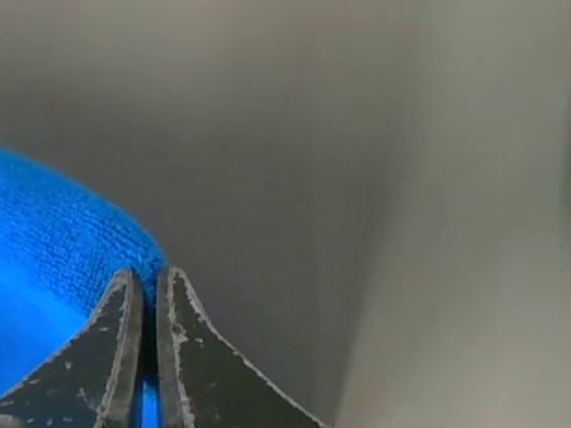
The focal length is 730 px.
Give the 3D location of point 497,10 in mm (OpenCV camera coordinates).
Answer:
(71, -69, 257)

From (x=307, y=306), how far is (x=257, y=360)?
0.094 feet

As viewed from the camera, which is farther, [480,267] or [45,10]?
[45,10]

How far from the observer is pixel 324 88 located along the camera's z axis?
0.898ft

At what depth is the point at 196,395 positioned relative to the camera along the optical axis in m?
0.085

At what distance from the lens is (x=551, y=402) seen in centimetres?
25.1

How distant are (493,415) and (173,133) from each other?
0.154 meters

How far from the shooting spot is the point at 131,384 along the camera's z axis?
0.296 ft

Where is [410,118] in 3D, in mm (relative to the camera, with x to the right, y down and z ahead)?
(43, -34, 265)

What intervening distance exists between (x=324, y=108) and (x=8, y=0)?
15.8 cm

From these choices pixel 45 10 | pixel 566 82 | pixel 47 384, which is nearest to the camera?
pixel 47 384

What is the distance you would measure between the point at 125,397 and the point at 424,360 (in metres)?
0.191

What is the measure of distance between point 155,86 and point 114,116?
2.2 centimetres

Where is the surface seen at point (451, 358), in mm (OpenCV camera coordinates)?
(55, 49, 260)

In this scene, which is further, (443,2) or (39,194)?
(443,2)

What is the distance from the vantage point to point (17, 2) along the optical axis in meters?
0.315

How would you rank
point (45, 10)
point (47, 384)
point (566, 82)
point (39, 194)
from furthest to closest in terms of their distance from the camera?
point (45, 10)
point (566, 82)
point (39, 194)
point (47, 384)

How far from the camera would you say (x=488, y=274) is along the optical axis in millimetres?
257

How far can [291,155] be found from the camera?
277 mm

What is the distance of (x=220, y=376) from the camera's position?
9.2 centimetres

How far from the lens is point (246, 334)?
11.05 inches

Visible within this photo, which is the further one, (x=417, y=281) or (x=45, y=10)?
(x=45, y=10)

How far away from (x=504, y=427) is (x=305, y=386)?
0.221 ft
